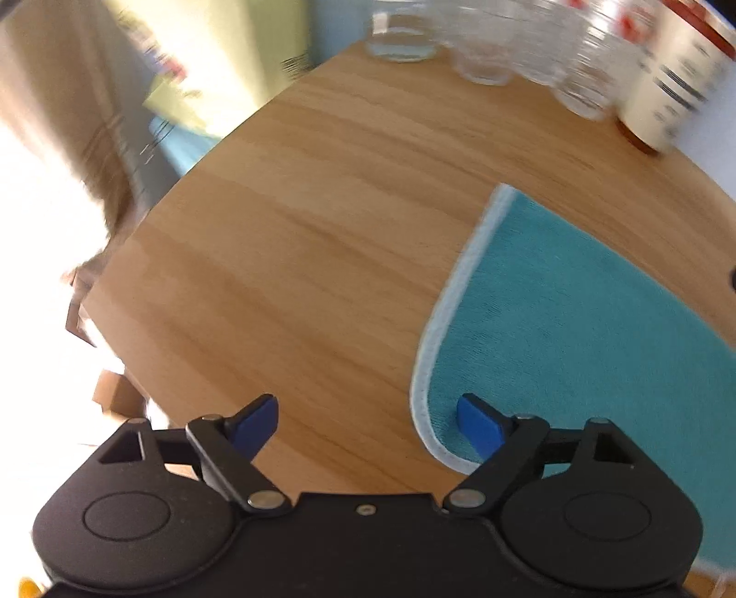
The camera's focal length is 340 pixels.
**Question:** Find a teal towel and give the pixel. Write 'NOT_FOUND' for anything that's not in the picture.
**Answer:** (x=589, y=330)

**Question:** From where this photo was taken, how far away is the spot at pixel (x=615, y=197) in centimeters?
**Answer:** ~22.6 centimetres

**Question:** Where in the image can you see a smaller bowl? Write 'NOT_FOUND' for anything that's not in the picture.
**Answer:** NOT_FOUND

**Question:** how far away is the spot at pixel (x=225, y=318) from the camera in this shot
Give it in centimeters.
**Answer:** ~19.5 centimetres

